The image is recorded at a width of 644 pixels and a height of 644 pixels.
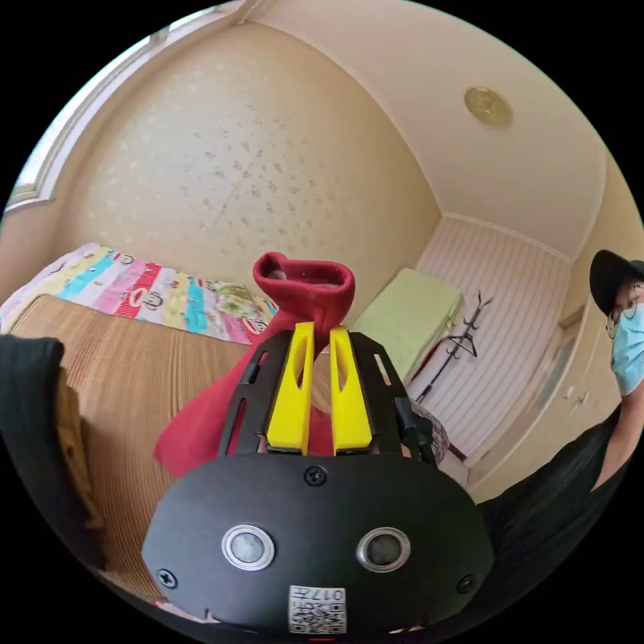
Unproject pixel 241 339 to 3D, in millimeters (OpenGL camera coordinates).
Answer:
(-485, -65, -1036)

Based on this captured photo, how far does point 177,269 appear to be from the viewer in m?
1.252

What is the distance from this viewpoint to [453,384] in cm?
237.0

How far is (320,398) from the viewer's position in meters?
0.919

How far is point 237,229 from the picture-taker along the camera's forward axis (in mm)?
1395

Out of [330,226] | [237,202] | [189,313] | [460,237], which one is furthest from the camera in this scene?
[460,237]

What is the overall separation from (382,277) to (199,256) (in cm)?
235.8

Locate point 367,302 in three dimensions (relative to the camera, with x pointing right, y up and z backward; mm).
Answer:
(628, 393, -2764)

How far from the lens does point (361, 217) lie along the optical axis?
6.511 ft

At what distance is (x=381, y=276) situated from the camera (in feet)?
8.776

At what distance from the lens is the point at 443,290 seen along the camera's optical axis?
2320 millimetres

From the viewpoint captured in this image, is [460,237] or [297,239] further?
[460,237]

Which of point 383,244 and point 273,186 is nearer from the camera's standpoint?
point 273,186

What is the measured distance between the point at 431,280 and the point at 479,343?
1.190 meters

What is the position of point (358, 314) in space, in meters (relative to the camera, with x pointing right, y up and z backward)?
(0.496, 0.202, -2.777)

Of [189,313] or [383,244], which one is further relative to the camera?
[383,244]

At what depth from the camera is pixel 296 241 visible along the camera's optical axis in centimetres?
174.2

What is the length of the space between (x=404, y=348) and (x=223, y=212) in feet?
8.309

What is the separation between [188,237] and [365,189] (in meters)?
1.900

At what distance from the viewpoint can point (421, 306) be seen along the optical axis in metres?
2.424

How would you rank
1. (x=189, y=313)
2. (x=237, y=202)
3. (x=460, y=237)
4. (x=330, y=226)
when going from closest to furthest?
(x=189, y=313)
(x=237, y=202)
(x=330, y=226)
(x=460, y=237)

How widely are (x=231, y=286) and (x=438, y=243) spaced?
11.108 feet

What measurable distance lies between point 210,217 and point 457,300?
2.951 metres
